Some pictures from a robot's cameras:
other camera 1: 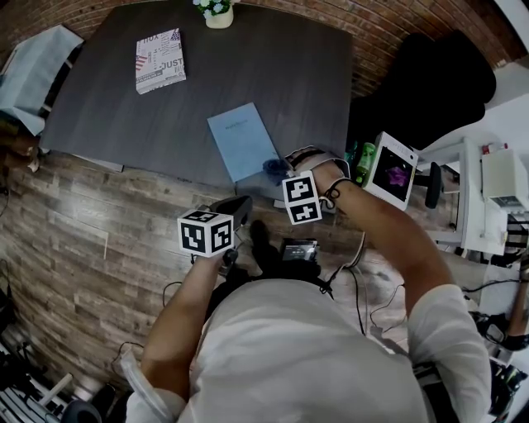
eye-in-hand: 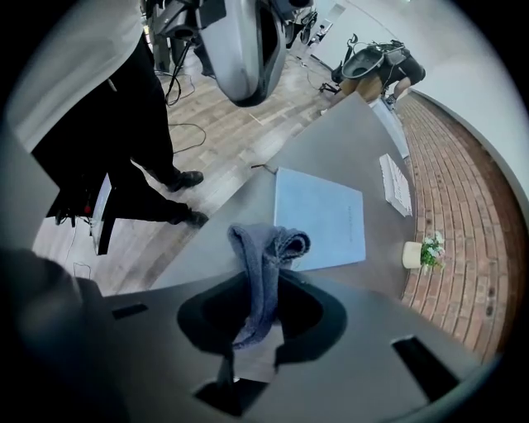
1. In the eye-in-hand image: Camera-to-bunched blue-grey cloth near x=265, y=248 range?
104 mm.
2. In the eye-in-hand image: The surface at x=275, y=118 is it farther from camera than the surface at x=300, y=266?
Yes.
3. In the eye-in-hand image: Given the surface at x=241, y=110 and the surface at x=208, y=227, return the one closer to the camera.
The surface at x=208, y=227.
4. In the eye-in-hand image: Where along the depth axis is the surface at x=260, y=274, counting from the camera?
86 mm.
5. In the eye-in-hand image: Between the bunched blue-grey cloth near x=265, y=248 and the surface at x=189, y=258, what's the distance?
102 mm.
